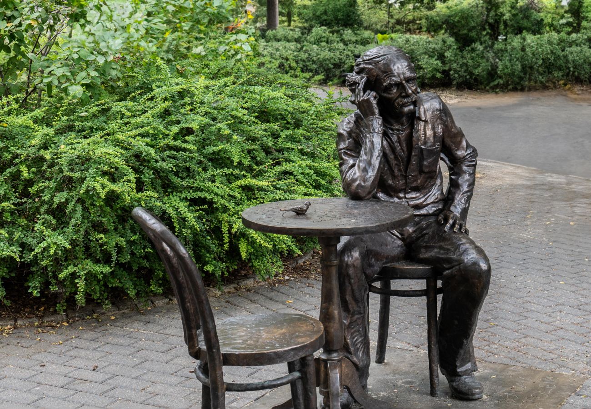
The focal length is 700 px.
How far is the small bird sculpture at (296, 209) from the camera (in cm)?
344.1
